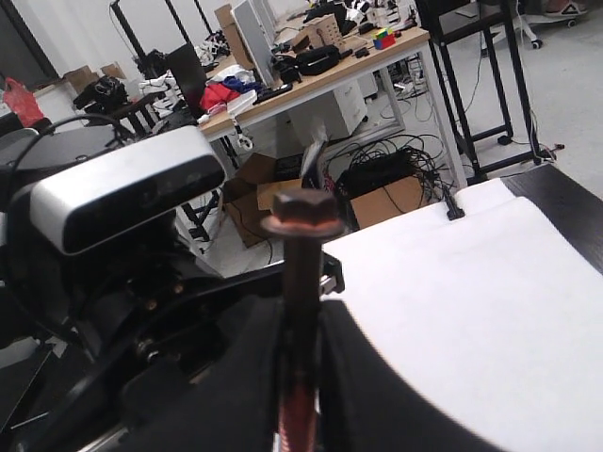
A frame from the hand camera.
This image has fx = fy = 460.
- camera to point (577,239) distance pls
(Unit: cm)
- That's 51.2 cm.
- camera to point (439,375) distance pls
(Unit: cm)
- That's 43.4 cm.
- camera to point (99,435) distance pls
(Unit: cm)
- That's 18.5 cm.
- camera to point (107,111) distance pls
(Unit: cm)
- That's 247.2 cm.
- camera to point (233,327) distance pls
(Unit: cm)
- That's 20.2 cm.
- camera to point (241,197) distance pls
(Unit: cm)
- That's 235.3 cm.
- What is the depth value of point (36,368)? (Unit: cm)
- It's roughly 74.0 cm from the lens.
- How far would I have to move to get from point (241,197) to point (577,239) in a straight line? (Unit: cm)
- Close to 194.1 cm.
